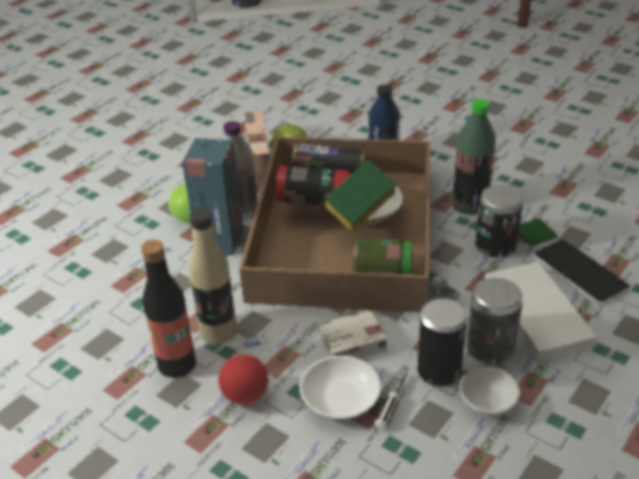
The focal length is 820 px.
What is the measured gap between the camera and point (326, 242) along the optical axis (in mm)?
1461

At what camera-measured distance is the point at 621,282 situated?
1346 mm

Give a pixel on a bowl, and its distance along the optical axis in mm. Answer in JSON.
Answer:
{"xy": [339, 387], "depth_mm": 1194}

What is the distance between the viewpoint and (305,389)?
117.6 cm

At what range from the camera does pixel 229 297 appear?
123.7 centimetres

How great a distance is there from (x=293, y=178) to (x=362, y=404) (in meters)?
0.458

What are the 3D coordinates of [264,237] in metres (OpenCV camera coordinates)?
(-0.098, -0.002, 1.478)

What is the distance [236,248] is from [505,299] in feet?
1.682

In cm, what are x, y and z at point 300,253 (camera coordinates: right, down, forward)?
(-3.3, 2.5, 144.1)

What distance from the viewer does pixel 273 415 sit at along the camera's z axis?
1.163 m

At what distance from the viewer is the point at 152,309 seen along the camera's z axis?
1.140 m

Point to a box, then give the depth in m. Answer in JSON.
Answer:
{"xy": [353, 336], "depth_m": 1.240}

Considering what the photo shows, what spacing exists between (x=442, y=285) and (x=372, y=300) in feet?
0.395

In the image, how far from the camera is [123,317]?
133.1cm

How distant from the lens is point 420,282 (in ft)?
4.190

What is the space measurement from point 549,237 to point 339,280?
41.1cm

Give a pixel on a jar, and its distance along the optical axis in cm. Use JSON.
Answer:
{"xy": [498, 220], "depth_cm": 136.1}

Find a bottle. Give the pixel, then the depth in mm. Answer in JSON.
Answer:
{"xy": [307, 184], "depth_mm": 1443}
